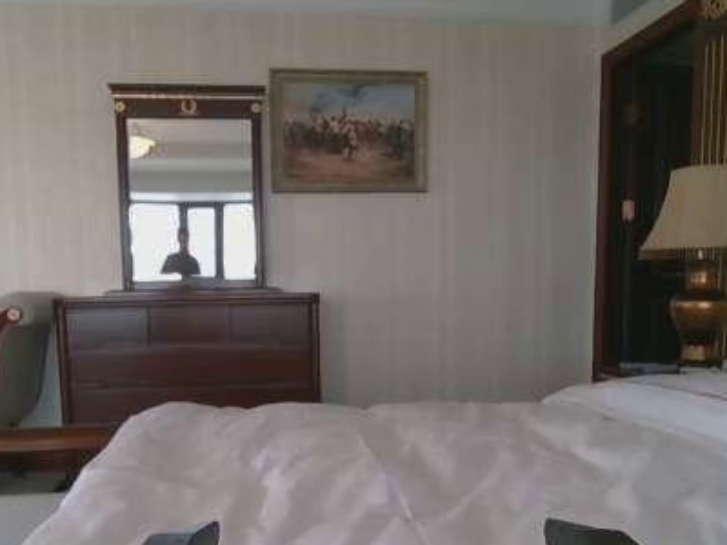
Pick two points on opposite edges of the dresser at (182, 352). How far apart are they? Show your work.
Real size ≈ 113.8 cm
Opposite edges: (59, 361), (316, 344)
Size in pixels = √((316 − 59)² + (361 − 344)²) = 258 px
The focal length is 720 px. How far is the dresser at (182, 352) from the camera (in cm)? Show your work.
Distance from the camera = focal length × real size / size in pixels = 720 × 113.8 / 258 = 317.6 cm
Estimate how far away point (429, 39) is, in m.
3.683
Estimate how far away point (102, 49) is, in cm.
346.5
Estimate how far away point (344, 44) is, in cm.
362.6
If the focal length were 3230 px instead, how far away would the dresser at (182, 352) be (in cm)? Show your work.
Distance from the camera = focal length × real size / size in pixels = 3230 × 113.8 / 258 = 1424.7 cm
